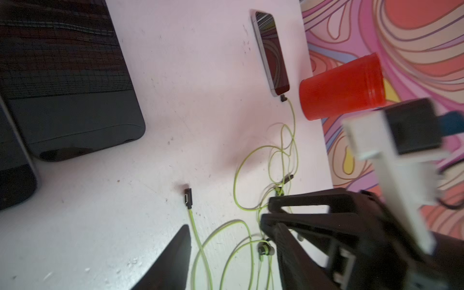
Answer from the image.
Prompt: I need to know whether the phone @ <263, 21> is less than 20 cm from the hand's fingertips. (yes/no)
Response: no

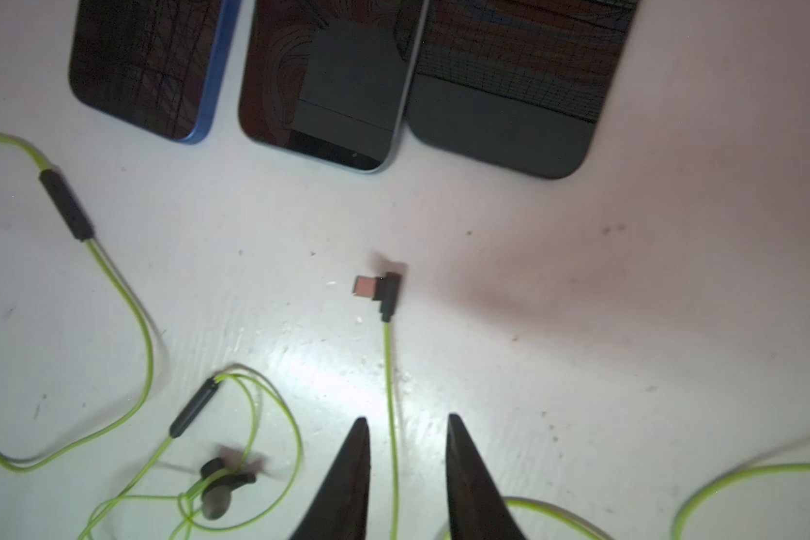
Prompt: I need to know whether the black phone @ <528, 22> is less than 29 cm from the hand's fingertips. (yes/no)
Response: yes

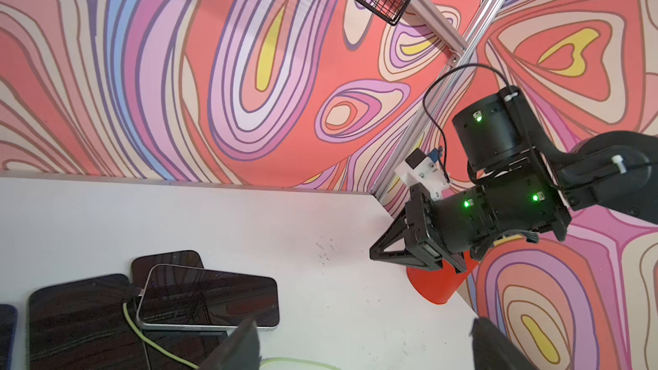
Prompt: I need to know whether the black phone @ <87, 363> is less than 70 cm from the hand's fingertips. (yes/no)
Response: yes

